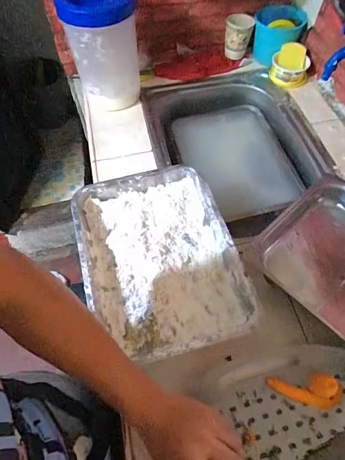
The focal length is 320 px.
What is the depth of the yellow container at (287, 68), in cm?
88.9
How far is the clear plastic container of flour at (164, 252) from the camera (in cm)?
58.5
